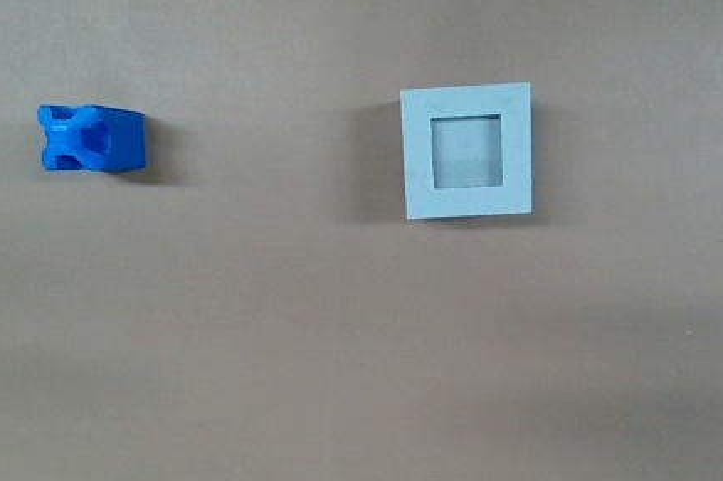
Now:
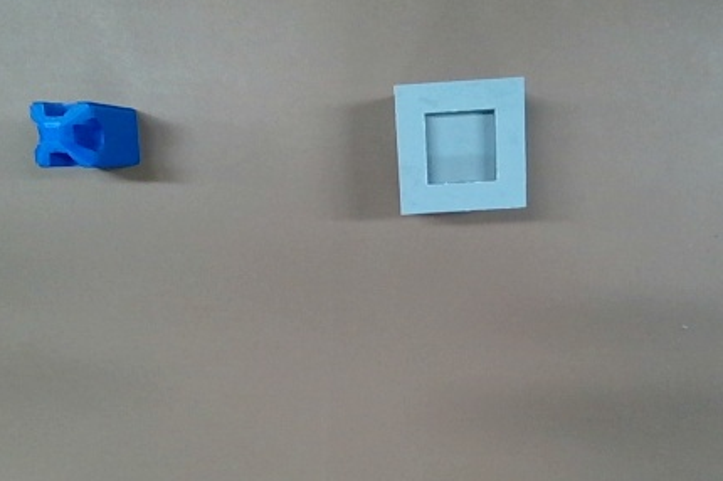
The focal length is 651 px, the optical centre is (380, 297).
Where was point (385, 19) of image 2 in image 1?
[391, 24]
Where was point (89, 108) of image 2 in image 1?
[96, 111]
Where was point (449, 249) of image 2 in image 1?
[454, 254]
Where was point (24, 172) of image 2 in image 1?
[30, 174]
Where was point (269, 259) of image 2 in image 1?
[274, 263]
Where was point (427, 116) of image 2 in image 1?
[434, 121]
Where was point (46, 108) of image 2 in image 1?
[53, 111]
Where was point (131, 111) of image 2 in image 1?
[138, 115]
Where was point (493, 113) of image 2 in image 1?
[499, 118]
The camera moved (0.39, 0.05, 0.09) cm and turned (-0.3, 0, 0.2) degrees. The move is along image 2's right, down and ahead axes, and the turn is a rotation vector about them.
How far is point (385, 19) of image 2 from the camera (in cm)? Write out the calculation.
Same point in image 1: (391, 24)
Lens distortion: small
Without the rotation = (391, 24) rotated by (0.3, 0, -0.2) degrees = (390, 20)
Shift in x = 390 - 385 = 5 px, too small to triangulate
Depth by eye ≈ 51.2 cm
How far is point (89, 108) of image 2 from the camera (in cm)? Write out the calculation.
Same point in image 1: (96, 111)
Lens distortion: small
Without the rotation = (96, 111) rotated by (0.3, 0, -0.2) degrees = (95, 108)
Shift in x = 95 - 89 = 6 px, too small to triangulate
Depth by eye ≈ 45.9 cm
